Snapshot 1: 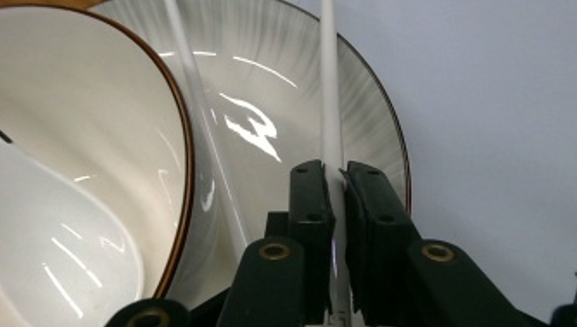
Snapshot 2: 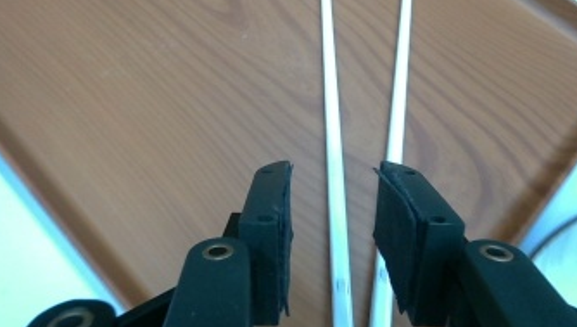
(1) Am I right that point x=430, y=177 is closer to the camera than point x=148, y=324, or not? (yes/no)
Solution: No
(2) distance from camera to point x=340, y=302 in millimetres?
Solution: 141 millimetres
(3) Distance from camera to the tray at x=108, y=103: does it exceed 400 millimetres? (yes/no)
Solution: No
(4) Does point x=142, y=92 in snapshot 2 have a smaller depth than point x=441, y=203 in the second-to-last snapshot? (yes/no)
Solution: No
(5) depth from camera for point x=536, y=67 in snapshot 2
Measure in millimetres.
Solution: 196 millimetres
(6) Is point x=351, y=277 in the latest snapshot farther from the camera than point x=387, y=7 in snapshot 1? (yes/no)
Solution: No
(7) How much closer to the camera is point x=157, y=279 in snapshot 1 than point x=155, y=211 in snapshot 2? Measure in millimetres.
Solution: 27 millimetres
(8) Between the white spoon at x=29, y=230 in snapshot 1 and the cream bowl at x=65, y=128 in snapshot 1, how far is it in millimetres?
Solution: 37 millimetres
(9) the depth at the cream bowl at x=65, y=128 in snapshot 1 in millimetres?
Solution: 135 millimetres
